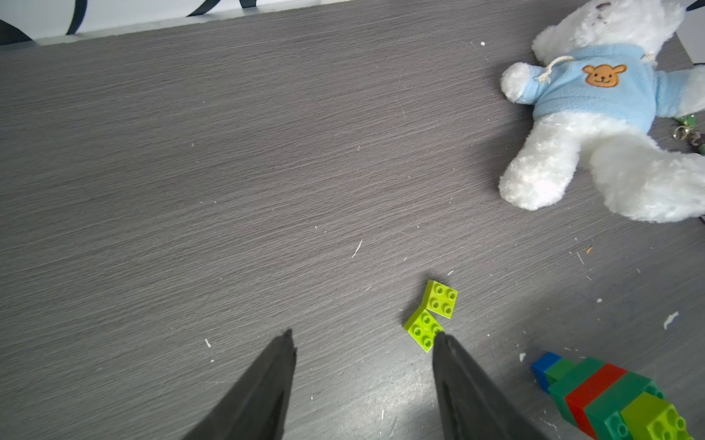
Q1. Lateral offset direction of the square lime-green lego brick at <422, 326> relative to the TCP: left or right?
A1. right

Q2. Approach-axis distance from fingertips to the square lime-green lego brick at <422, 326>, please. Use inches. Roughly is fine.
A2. ~5 inches

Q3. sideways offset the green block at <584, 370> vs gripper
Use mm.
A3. right 240 millimeters

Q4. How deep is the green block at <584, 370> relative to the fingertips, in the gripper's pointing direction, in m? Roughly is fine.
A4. ~0.10 meters

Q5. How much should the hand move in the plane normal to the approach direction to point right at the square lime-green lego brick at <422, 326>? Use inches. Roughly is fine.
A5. right 3 inches and down 6 inches

